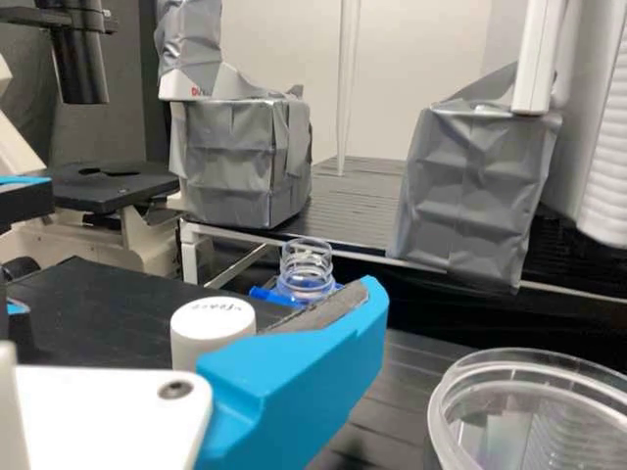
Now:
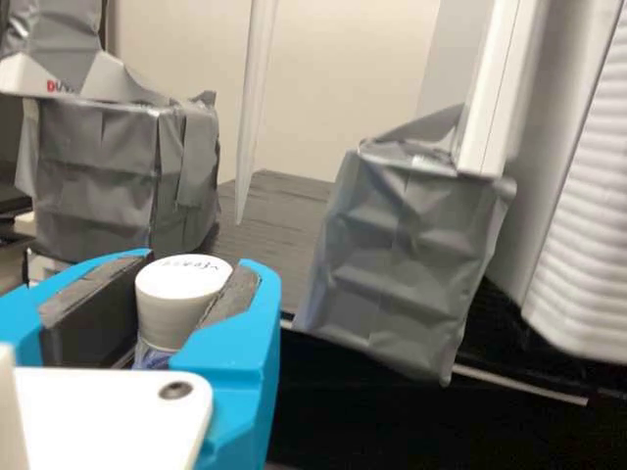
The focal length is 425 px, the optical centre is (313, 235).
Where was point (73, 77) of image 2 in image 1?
[207, 83]
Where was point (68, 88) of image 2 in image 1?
[204, 92]
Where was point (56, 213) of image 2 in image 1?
[201, 187]
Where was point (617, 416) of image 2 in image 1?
out of view
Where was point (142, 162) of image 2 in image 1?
[263, 140]
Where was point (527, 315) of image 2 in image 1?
[581, 226]
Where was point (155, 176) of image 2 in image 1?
[272, 151]
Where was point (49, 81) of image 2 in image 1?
[193, 88]
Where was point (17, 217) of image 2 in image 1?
[169, 197]
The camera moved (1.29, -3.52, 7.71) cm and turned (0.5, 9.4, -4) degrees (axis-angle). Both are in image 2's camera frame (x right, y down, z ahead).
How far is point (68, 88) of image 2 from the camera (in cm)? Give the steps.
Match in image 1: (204, 92)
Lens distortion: small
With the camera's turn undone = (204, 92) rotated by (-0.5, -9.4, 4) degrees = (137, 78)
Disparity in x = 137 - 68 = 69 px
Pixels from centre = 137 - 313 = -176 px
Depth = (focal length * move right - pixels from centre * move ahead) / disparity = (425 * 1.29 - (-176) * 7.71) / 69 = (548.25 - (-1356.96)) / 69 = 1905.21 / 69 = 27.6 cm
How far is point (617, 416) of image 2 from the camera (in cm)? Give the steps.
Match in image 1: out of view, so can't triangulate
Estimated depth ~ 33.5 cm
